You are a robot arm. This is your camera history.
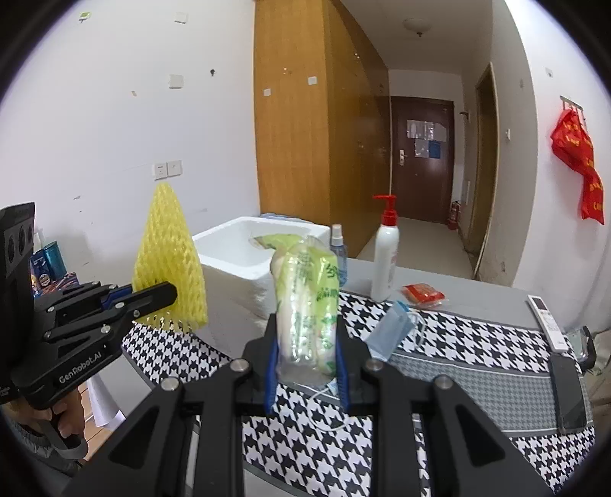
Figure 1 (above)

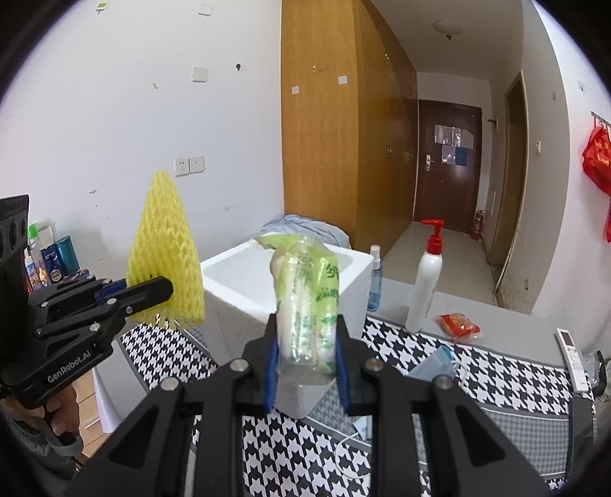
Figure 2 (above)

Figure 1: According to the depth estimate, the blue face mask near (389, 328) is twenty-eight centimetres from the camera.
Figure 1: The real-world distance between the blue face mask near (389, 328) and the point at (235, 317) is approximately twenty centimetres.
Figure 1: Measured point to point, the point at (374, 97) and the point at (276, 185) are one hundred seventy-three centimetres apart.
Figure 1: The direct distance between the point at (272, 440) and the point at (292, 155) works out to one hundred fifty-eight centimetres.
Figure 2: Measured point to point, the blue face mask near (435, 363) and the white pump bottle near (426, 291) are fourteen centimetres apart.
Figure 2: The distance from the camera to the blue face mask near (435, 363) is twenty-two centimetres.
